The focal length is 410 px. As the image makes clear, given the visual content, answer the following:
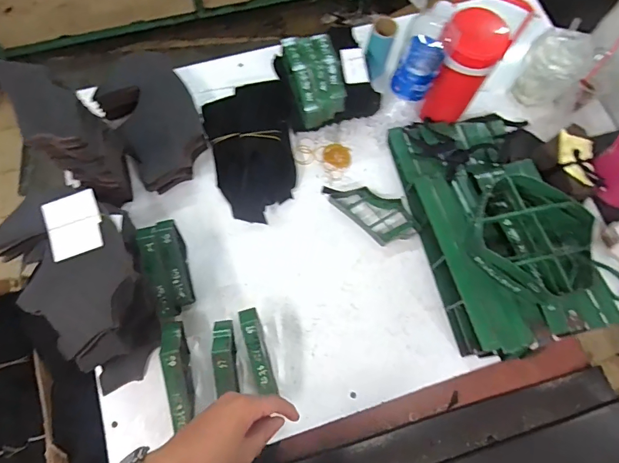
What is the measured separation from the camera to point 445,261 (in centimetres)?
77.2

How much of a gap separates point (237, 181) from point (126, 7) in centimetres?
158.1

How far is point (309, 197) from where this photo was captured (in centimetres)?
89.7

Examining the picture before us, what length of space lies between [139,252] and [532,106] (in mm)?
965

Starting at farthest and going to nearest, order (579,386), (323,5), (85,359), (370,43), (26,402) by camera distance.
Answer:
1. (323,5)
2. (579,386)
3. (26,402)
4. (370,43)
5. (85,359)

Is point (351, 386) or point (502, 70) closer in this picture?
point (351, 386)

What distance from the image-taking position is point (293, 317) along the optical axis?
0.814 meters

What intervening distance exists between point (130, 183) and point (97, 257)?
13.22 inches

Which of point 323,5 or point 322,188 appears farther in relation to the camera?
point 323,5

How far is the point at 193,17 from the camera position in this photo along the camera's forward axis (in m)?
2.042

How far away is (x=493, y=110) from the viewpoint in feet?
3.360

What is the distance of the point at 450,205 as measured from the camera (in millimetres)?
833

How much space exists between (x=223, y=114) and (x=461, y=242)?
0.571 meters

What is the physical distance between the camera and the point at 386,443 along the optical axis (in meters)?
1.341

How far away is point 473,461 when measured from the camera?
133.9cm

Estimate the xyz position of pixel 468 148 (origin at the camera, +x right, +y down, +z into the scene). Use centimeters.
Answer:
(35.5, -18.6, 91.4)

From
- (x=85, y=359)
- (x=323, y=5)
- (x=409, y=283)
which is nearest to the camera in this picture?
(x=85, y=359)

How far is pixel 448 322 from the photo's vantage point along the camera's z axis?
0.824 metres

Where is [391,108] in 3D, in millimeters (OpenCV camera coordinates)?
(190, -284, 948)

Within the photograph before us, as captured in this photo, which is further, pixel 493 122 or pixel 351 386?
pixel 493 122

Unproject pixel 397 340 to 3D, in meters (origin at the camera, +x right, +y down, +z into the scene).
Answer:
(0.171, 0.212, 0.796)

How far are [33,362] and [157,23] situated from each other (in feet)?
5.360

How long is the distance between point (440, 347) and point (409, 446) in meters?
0.711
